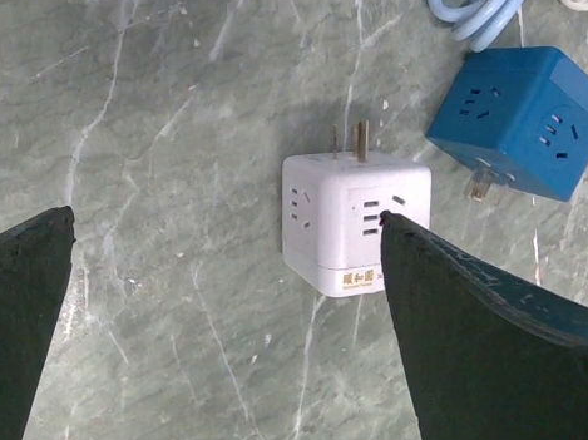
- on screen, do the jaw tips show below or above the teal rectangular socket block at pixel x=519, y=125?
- Below.
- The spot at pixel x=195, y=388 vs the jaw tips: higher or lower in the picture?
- Lower.
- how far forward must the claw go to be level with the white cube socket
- 5.6 centimetres.
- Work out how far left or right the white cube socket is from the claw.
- Right 4.5 centimetres.
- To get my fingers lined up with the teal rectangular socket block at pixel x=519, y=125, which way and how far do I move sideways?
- Right 13.6 centimetres.
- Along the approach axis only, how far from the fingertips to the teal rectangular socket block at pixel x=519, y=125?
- 9.6 centimetres.
